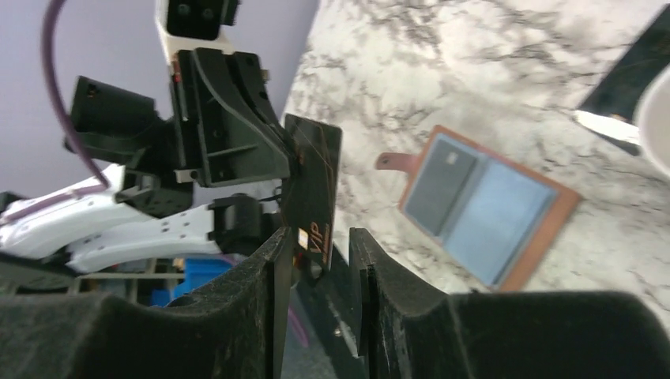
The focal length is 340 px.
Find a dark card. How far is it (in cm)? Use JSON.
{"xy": [310, 185], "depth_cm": 20.3}
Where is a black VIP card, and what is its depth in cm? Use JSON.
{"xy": [606, 110], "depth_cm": 23.6}
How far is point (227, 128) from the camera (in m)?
0.251
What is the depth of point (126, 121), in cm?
28.4
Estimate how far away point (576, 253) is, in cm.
24.1
